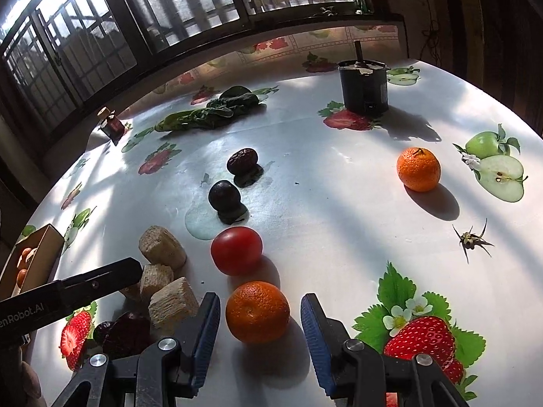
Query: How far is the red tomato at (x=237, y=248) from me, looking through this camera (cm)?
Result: 13.9 centimetres
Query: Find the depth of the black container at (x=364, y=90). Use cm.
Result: 21.1 centimetres
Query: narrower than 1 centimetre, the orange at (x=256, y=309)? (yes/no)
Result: No
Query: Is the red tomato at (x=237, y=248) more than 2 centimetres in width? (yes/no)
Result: Yes
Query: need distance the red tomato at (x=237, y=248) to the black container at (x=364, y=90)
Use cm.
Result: 22.7 centimetres
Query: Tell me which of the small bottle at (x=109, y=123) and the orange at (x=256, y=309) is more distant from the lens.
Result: The small bottle
